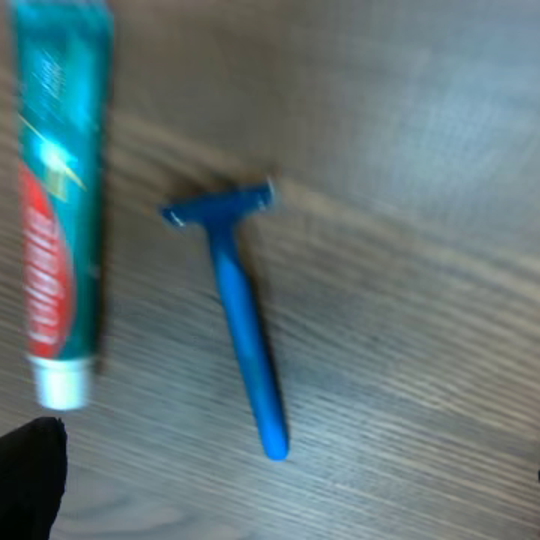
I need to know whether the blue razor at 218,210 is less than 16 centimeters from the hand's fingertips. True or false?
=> true
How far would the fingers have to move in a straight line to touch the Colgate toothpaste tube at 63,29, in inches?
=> roughly 6.2 inches
